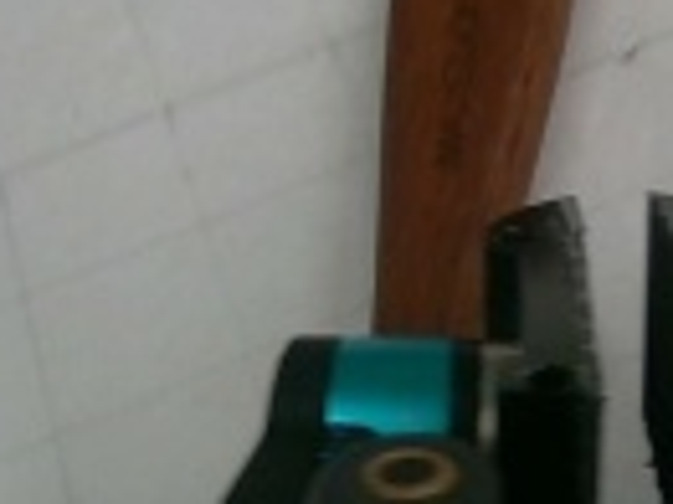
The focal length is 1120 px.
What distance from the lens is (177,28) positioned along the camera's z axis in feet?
0.532

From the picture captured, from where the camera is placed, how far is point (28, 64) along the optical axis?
0.165 m

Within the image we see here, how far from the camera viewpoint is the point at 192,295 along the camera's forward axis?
0.462ft

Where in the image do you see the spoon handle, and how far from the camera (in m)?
(464, 69), 0.130 m

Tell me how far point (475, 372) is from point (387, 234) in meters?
0.051

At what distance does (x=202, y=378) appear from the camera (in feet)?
0.444

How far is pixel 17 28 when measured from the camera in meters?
0.169

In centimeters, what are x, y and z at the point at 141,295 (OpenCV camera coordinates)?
(-2.3, 0.5, 14.3)

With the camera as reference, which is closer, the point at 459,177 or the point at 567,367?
the point at 567,367

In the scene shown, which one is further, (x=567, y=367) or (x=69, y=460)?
(x=69, y=460)

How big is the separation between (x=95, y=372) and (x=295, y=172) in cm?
3.5

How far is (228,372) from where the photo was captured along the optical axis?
13.5 cm

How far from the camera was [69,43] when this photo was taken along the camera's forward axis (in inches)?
6.50

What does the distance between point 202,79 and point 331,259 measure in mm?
35

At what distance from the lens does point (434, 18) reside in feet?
0.442

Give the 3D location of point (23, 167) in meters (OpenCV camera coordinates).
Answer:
(-0.041, -0.011, 0.156)
